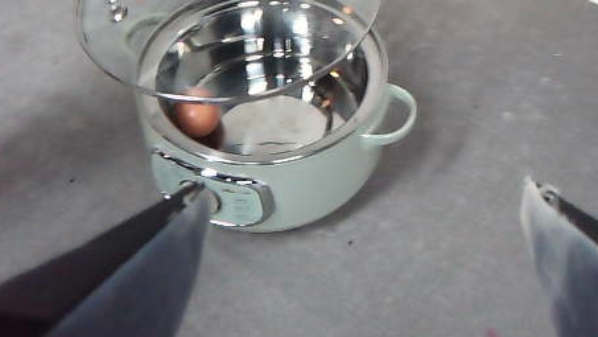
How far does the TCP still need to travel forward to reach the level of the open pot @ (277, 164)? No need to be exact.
Approximately 32 cm.
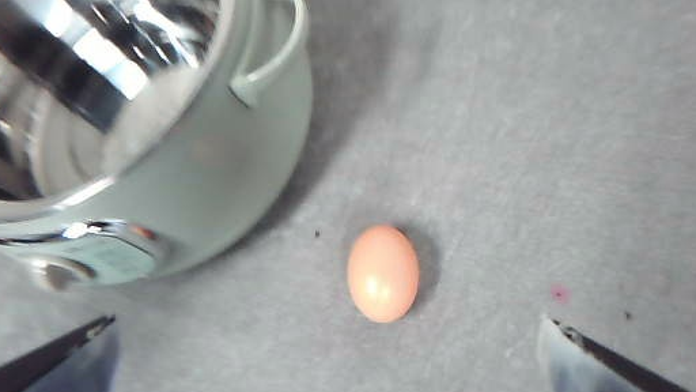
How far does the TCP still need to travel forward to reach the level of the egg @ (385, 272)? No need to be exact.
Approximately 20 cm.
